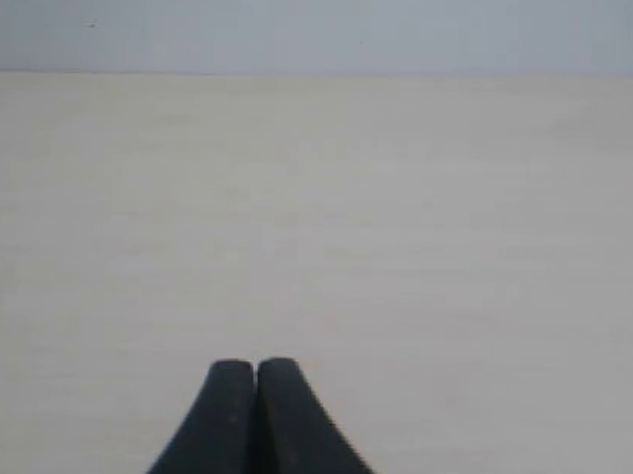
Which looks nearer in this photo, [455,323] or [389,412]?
[389,412]

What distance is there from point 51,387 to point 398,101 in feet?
1.27

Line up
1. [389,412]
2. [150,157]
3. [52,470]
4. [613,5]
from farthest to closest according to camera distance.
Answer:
[613,5]
[150,157]
[389,412]
[52,470]

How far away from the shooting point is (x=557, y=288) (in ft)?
1.45

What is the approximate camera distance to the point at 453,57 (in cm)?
67.4

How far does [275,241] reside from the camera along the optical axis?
1.490 ft

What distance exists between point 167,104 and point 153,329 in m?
0.27

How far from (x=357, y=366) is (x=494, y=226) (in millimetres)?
160

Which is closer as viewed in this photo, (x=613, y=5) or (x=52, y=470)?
(x=52, y=470)

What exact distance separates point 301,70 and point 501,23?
175 millimetres

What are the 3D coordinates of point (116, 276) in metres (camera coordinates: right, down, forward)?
(-0.112, 0.022, 0.415)

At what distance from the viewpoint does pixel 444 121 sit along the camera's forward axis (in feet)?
1.98

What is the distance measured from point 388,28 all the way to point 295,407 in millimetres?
591

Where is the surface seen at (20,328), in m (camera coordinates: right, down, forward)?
(-0.151, 0.047, 0.376)

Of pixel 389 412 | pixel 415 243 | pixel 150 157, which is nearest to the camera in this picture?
pixel 389 412

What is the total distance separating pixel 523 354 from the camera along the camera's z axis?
15.52 inches

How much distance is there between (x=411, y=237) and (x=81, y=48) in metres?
0.35

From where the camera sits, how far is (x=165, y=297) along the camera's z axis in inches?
15.89

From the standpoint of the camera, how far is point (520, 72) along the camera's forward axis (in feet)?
2.26

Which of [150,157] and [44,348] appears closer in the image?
[44,348]

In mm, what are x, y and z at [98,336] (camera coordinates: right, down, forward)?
(-111, 51, 377)

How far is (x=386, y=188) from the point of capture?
51.4 cm

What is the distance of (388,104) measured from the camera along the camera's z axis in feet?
2.04
